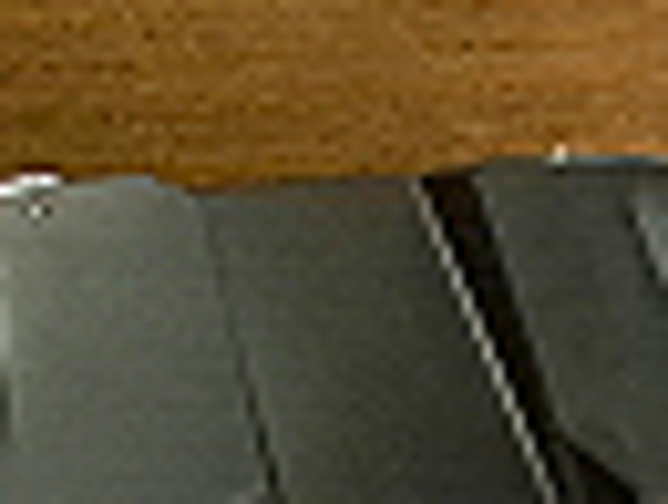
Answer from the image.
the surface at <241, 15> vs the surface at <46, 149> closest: the surface at <46, 149>
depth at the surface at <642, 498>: 55.9cm
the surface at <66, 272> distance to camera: 48.4cm
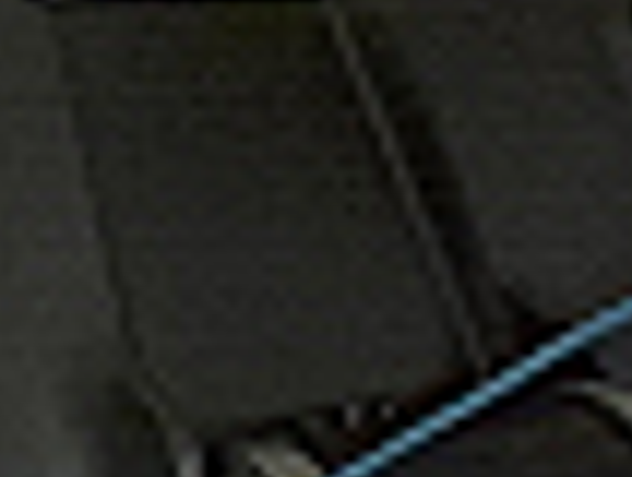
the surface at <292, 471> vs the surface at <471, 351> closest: the surface at <292, 471>
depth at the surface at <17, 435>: 40.8cm
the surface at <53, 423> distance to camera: 41.4cm
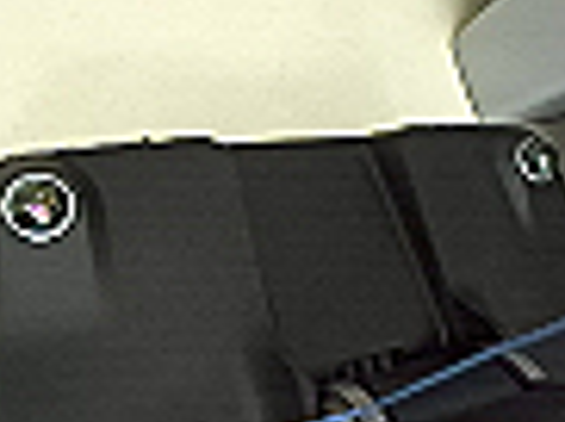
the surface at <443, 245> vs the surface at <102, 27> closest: the surface at <443, 245>
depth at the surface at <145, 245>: 47.4cm
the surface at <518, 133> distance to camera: 68.6cm
